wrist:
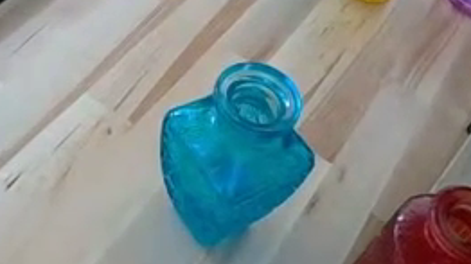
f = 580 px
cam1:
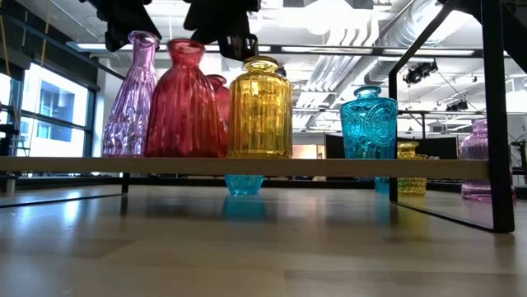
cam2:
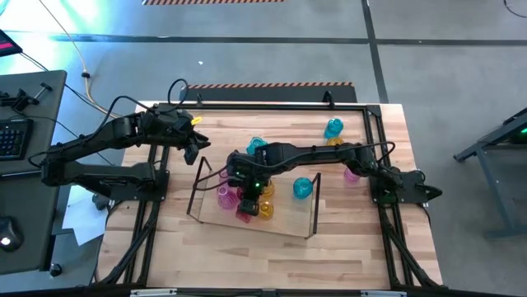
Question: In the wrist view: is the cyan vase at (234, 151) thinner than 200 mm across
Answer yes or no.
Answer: Yes.

